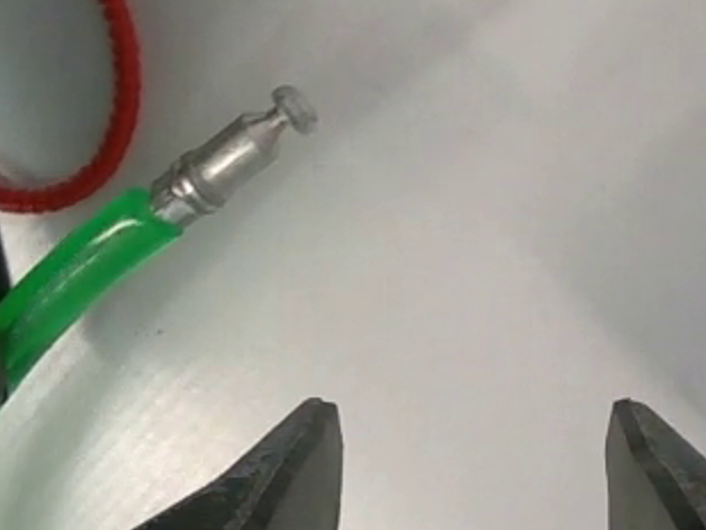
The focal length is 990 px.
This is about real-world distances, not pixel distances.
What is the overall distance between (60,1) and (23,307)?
0.072 meters

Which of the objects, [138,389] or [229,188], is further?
[138,389]

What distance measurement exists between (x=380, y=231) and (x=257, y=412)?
0.048 meters

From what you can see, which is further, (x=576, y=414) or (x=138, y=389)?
(x=138, y=389)

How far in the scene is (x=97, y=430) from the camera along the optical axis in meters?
0.230

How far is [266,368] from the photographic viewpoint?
0.712 feet

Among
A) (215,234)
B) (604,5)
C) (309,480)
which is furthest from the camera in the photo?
(215,234)

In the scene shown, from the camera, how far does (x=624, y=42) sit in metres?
0.190

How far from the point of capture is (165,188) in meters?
0.193

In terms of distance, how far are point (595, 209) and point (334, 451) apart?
8.2 cm

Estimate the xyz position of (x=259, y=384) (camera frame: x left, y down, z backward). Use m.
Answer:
(0.020, 0.026, -0.218)

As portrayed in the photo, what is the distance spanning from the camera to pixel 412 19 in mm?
203

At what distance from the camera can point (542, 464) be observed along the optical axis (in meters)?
0.200

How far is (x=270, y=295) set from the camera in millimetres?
216

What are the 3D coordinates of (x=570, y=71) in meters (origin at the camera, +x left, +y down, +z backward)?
(-0.043, -0.038, -0.194)

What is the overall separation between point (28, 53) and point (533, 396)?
0.133m

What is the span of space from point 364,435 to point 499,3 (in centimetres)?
9.4

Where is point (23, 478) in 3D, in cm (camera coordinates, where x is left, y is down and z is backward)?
(7.5, 5.0, -23.7)

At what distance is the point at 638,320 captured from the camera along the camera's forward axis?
19.2cm

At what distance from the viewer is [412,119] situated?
8.03 inches

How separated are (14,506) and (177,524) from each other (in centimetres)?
15.6

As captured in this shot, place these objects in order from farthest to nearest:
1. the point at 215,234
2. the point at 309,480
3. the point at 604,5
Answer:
the point at 215,234, the point at 604,5, the point at 309,480
